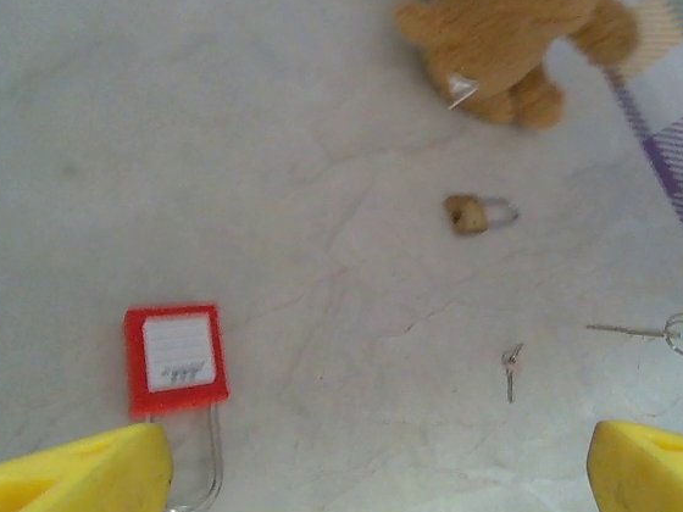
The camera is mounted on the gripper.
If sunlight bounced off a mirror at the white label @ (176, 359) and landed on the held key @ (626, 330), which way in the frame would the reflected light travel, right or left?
right

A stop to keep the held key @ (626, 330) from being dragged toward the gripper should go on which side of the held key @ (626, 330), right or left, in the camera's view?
left

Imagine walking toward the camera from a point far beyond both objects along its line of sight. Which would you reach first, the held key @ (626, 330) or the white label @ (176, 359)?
the held key

